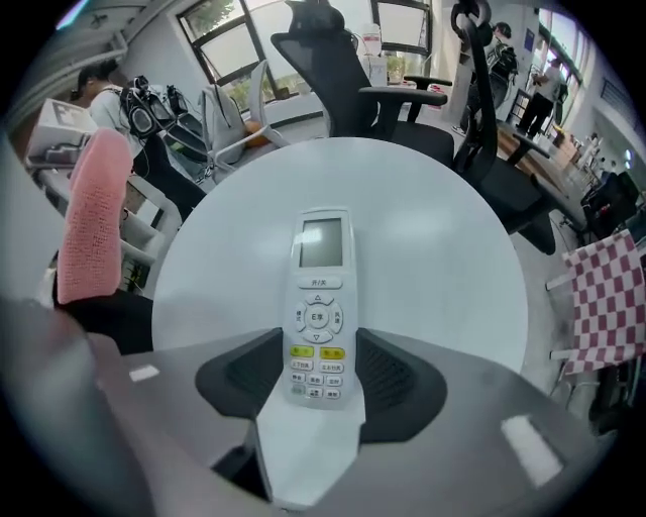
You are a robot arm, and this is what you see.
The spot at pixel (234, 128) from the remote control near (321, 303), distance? 97.1 cm
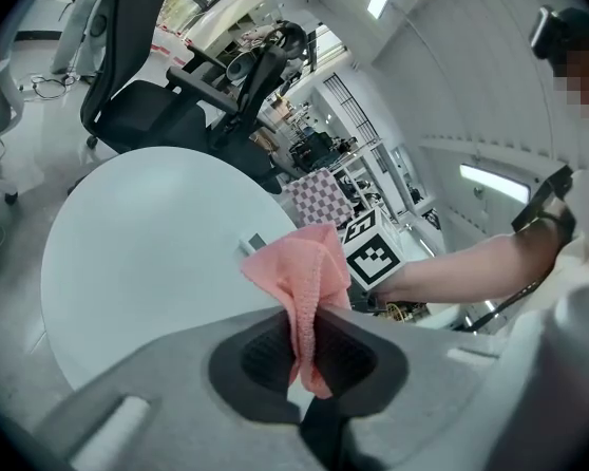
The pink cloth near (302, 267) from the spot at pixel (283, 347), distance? 5.3 cm
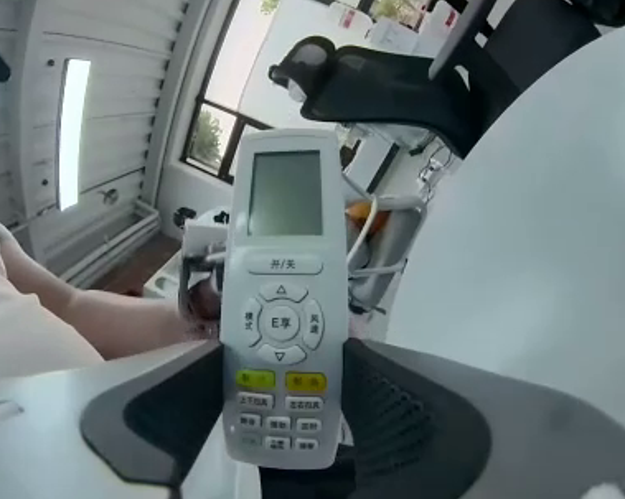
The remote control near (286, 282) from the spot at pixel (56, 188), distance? 232.7 cm
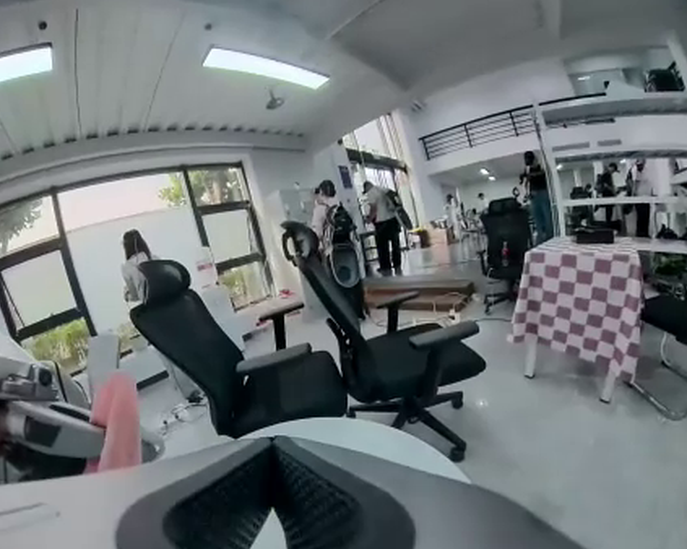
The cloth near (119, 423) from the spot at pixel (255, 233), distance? 379.2 cm
